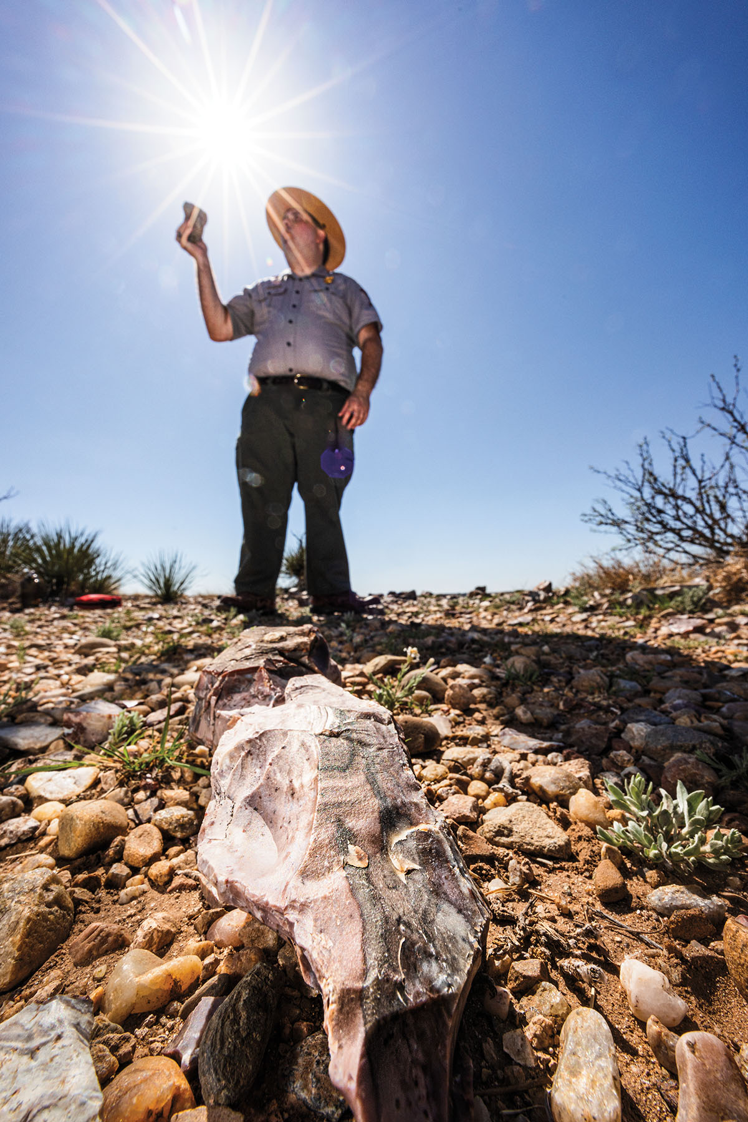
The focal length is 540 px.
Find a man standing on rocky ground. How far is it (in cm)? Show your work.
Location: (297, 400)
Endpoints: (294, 188), (314, 608)
Span in pixels = sqrt((314 - 294)^2 + (608 - 188)^2) = 420 px
Actual span: about 151.3 cm
Distance from the camera = focal length * actual span / span in pixels = 540 * 151.3 / 420 = 194.5 cm
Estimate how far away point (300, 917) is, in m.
0.474
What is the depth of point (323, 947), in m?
0.458
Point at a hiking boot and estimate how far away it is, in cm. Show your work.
Location: (346, 605)
Endpoints: (312, 604), (383, 608)
Span in pixels = sqrt((383 - 312)^2 + (608 - 604)^2) = 71 px
Actual span: about 26.2 cm
Distance from the camera = focal length * actual span / span in pixels = 540 * 26.2 / 71 = 199.3 cm
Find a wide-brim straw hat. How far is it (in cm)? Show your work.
Location: (311, 209)
Endpoints: (272, 194), (345, 247)
Span in pixels = sqrt((345 - 272)^2 + (247 - 194)^2) = 90 px
Actual span: about 37.7 cm
Distance from the camera = focal length * actual span / span in pixels = 540 * 37.7 / 90 = 226.2 cm
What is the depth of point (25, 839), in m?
0.710
